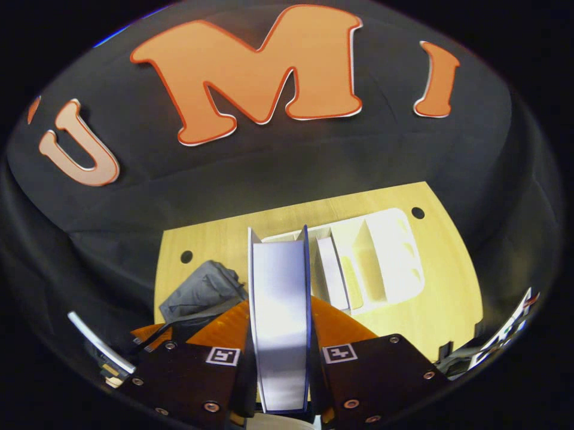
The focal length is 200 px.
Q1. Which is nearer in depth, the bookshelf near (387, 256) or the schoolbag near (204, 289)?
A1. bookshelf

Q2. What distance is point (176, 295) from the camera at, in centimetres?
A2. 46.4

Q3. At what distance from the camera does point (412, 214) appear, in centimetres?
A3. 59.0

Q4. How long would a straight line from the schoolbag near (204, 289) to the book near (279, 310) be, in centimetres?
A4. 46.7

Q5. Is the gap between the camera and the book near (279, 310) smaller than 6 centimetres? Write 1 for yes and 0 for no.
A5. 0

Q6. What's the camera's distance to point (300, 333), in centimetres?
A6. 9.4

